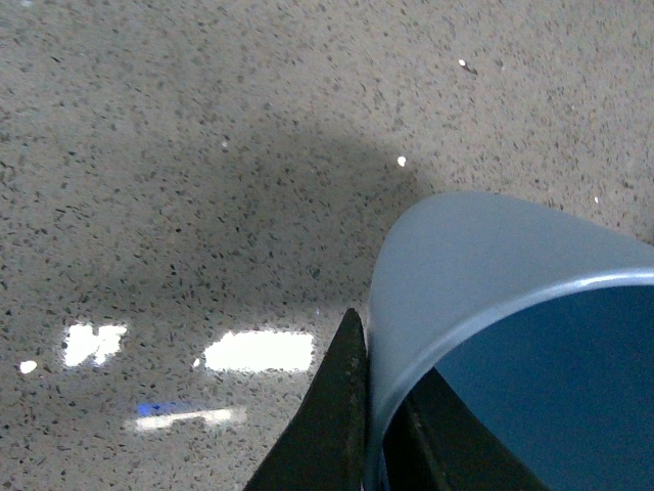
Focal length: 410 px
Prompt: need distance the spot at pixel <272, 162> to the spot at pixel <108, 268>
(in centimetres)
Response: 8.0 cm

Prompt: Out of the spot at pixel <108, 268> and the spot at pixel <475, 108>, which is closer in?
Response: the spot at pixel <108, 268>

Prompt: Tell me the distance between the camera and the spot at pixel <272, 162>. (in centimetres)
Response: 18.1 cm

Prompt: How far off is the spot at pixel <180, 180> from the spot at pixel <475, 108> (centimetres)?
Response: 14.9 cm

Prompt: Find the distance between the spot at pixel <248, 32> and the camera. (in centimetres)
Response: 17.3 cm

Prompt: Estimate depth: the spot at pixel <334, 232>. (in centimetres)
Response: 18.8 cm

